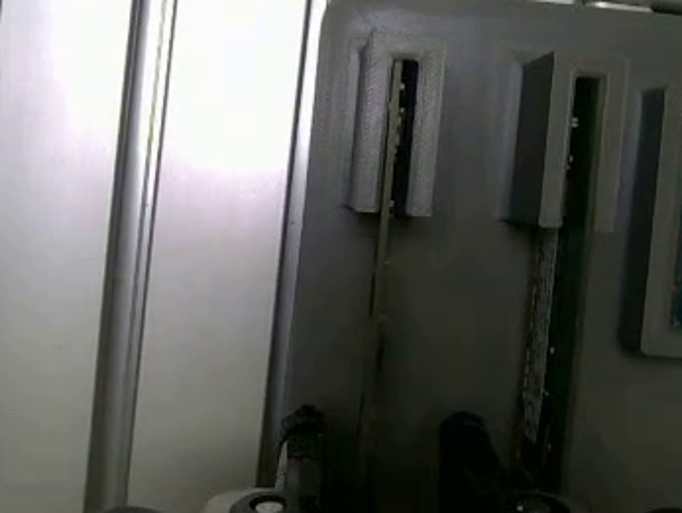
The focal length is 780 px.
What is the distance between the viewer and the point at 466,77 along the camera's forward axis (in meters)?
0.167

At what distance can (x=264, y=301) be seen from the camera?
0.591ft

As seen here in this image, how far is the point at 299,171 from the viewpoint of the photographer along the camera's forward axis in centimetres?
17.9

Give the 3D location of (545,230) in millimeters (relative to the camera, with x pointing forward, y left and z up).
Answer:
(164, -43, 6)

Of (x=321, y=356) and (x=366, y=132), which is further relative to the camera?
(x=321, y=356)

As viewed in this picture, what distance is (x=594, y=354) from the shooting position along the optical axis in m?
0.174

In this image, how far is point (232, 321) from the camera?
180mm

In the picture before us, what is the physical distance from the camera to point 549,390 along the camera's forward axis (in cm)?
16.1

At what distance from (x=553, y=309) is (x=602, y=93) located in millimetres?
44

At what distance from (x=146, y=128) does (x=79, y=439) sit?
7.4 cm

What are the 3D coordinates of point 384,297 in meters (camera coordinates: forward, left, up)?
(0.165, -0.009, -0.009)

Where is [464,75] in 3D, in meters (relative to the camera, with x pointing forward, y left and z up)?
(0.167, -0.027, 0.039)

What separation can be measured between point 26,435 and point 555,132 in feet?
0.444

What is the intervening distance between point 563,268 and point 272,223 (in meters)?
0.065

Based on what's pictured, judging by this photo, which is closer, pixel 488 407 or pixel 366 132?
pixel 366 132

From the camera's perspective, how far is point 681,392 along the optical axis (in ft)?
0.579

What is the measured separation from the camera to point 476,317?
171 millimetres

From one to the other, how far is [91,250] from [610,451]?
0.126 m

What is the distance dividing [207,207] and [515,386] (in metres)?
0.080

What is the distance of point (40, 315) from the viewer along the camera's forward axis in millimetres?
177
